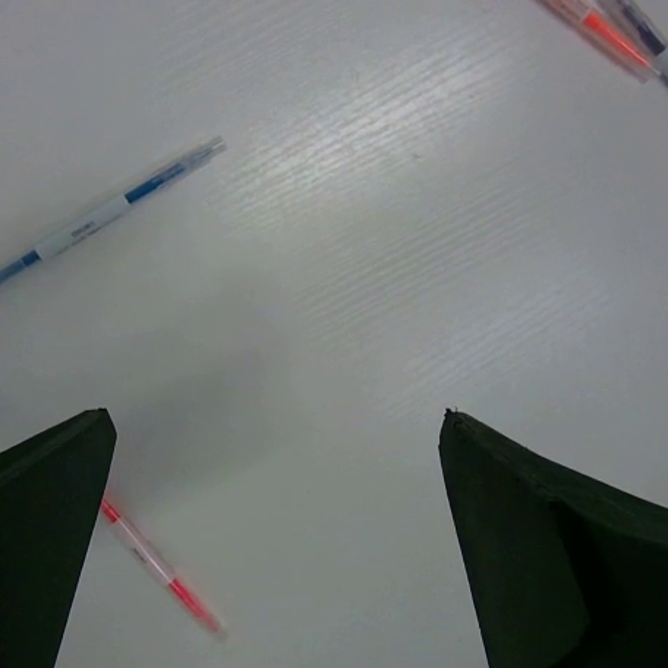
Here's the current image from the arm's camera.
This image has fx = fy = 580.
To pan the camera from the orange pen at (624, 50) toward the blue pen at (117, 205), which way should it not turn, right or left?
right
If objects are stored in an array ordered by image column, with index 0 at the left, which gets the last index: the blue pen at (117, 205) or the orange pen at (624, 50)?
the orange pen
